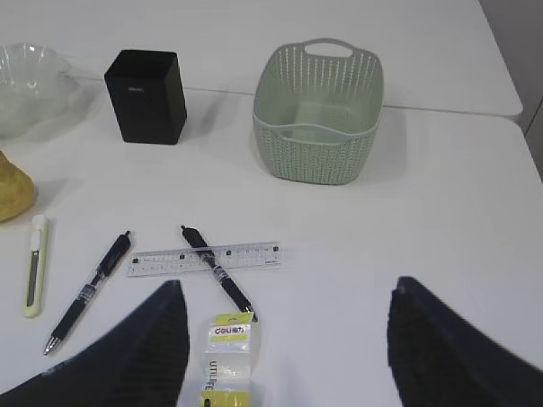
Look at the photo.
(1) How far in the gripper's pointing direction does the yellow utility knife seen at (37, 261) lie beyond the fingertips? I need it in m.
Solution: 0.302 m
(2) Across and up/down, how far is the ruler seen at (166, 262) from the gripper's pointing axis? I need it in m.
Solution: 0.120 m left, 0.183 m down
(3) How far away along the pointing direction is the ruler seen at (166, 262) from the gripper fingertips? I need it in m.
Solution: 0.302 m
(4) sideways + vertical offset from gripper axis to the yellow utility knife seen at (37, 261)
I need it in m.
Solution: 0.253 m left, 0.178 m down
